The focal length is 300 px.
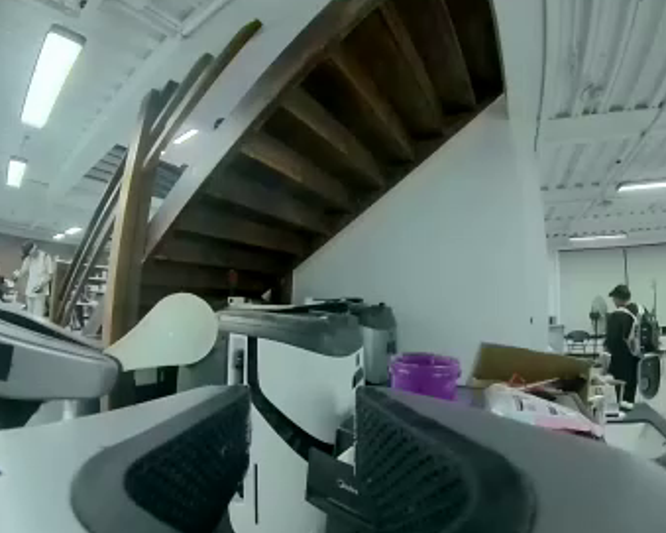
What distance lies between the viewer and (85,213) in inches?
156.45

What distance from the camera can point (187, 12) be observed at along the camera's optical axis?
1.17 metres

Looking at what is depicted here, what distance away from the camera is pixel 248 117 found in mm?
1134

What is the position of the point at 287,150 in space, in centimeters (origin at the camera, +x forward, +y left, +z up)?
(150.5, 23.5, 62.3)

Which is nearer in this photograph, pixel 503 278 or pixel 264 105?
pixel 264 105

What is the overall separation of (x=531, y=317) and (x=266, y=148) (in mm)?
1904

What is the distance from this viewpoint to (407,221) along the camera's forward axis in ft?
6.93

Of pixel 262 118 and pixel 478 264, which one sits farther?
pixel 478 264

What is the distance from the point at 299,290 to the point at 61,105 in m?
2.71

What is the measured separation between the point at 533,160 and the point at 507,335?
5.018 ft

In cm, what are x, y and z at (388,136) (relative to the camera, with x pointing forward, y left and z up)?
(170.3, -34.6, 77.8)

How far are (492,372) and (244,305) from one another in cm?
124.1

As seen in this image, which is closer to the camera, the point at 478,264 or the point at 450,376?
the point at 450,376

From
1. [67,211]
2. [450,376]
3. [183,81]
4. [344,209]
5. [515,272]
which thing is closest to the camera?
[450,376]

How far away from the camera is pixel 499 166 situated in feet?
6.09

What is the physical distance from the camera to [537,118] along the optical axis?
1.81m

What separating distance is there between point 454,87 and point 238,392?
2066mm

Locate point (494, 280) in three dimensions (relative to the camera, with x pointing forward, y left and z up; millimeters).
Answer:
(1878, -1063, -99)

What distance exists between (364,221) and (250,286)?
1061 millimetres

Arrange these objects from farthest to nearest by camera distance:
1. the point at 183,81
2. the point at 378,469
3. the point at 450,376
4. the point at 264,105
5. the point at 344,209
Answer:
the point at 344,209 → the point at 183,81 → the point at 264,105 → the point at 450,376 → the point at 378,469

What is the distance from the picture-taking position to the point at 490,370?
55.18 inches

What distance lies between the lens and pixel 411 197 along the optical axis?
2102mm

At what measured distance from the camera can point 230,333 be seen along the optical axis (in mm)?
981
